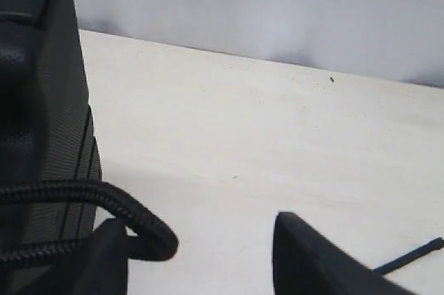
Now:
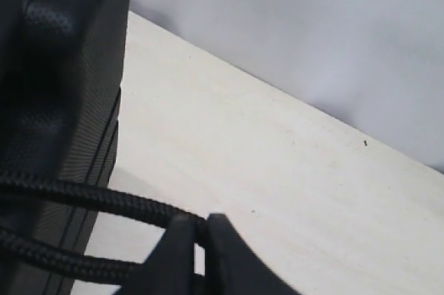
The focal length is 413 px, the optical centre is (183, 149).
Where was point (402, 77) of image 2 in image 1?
[342, 6]
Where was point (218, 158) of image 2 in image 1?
[190, 138]
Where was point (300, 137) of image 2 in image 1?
[265, 94]
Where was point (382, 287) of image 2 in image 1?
[377, 210]
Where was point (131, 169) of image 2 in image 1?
[110, 173]
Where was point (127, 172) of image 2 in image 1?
[106, 177]
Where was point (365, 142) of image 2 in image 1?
[332, 79]
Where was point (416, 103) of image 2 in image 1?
[365, 26]
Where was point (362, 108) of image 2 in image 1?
[318, 48]
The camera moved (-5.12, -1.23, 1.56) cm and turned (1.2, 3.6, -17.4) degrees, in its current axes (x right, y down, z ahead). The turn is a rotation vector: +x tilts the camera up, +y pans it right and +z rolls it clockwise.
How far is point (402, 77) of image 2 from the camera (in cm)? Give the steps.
Match in image 1: (342, 6)
Lens distortion: small
Corrected for the turn = (342, 6) rotated by (-1.2, -3.6, 17.4) degrees = (345, 67)
Shift in x = 345 - 402 = -57 px
Pixels from centre = 345 - 183 = 162 px
Depth = (focal length * move right - pixels from centre * move ahead) / shift = (413 * (-5.12) - 162 * 1.56) / (-57) = (-2114.56 - 252.72) / (-57) = -2367.28 / (-57) = 41.5 cm
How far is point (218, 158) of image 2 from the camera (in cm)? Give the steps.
Match in image 1: (190, 138)
Lens distortion: small
Corrected for the turn = (190, 138) rotated by (-1.2, -3.6, 17.4) degrees = (166, 145)
Shift in x = 166 - 218 = -52 px
Pixels from centre = 166 - 183 = -17 px
Depth = (focal length * move right - pixels from centre * move ahead) / shift = (413 * (-5.12) - (-17) * 1.56) / (-52) = (-2114.56 - (-26.52)) / (-52) = -2088.04 / (-52) = 40.2 cm
